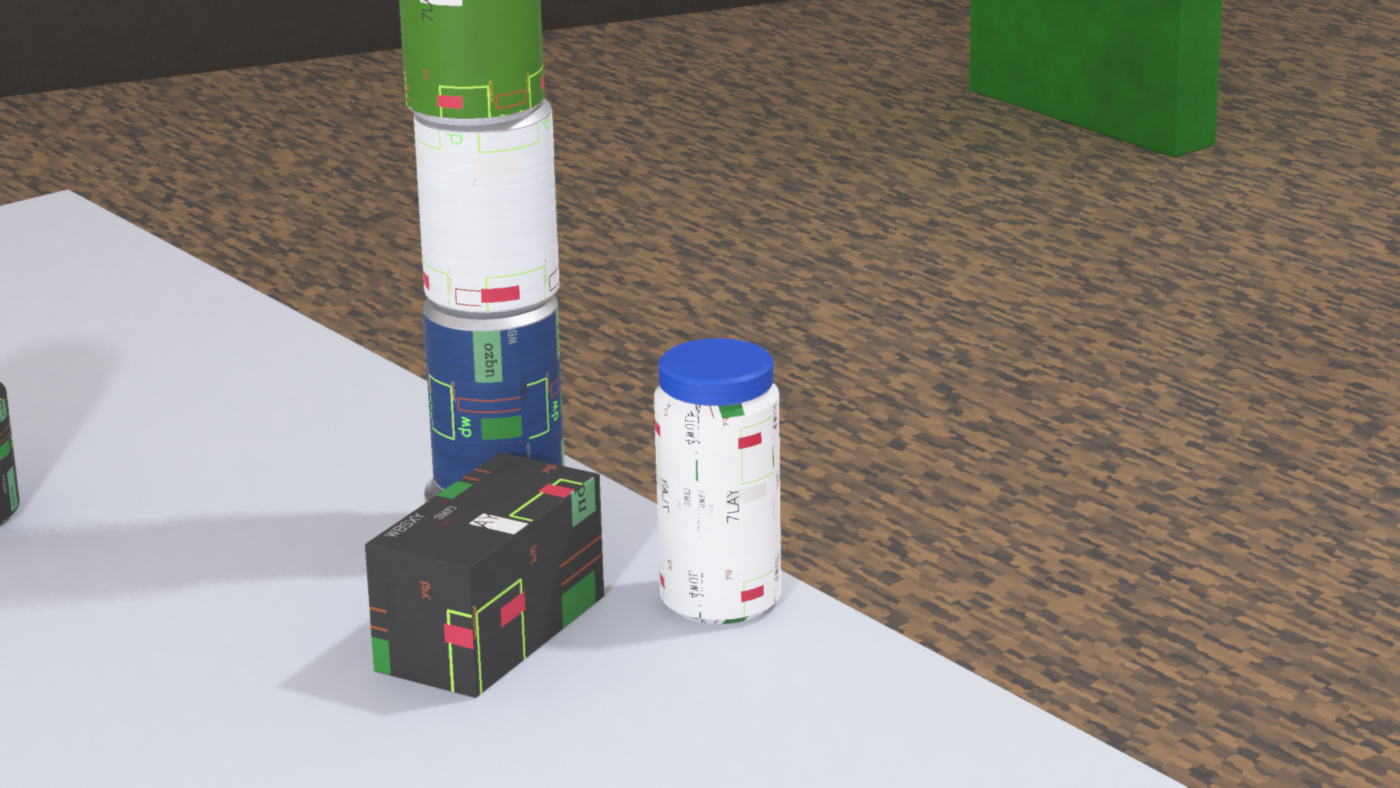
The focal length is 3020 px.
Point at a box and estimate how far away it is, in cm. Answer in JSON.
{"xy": [485, 573], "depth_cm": 152.4}
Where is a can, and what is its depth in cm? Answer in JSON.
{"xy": [492, 388], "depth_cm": 163.9}
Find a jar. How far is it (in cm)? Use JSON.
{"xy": [718, 480], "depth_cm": 156.9}
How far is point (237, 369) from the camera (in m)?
1.951
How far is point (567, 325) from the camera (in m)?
4.029
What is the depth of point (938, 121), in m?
4.804
